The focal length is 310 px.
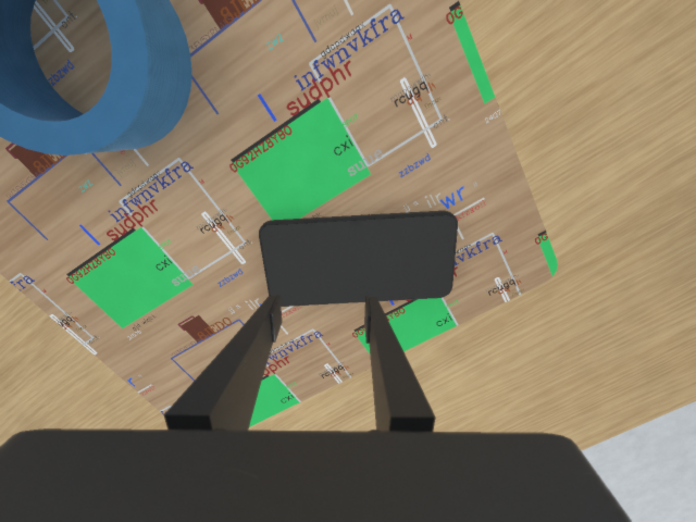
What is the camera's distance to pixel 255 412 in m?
0.302

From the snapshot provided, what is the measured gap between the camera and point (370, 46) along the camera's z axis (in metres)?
0.190

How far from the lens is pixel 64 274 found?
244 millimetres

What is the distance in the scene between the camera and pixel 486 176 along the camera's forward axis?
221 mm

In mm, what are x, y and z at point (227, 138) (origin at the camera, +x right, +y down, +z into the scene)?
(-79, -81, 208)

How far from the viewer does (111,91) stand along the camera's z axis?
0.155 meters

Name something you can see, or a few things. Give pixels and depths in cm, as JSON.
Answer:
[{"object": "phone", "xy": [359, 257], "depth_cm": 23.3}]

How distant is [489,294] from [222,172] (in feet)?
0.735

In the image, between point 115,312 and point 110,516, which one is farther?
point 115,312

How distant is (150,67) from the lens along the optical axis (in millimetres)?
153

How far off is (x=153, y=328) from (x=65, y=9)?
218 mm

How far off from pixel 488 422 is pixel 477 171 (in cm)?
24.7

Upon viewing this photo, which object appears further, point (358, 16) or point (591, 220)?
point (591, 220)

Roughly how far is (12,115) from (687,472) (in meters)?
2.196

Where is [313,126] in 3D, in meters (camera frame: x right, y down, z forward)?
(-0.022, -0.088, 0.206)

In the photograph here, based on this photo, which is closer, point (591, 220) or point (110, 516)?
point (110, 516)

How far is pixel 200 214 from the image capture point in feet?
0.746

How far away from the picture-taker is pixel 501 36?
0.621ft
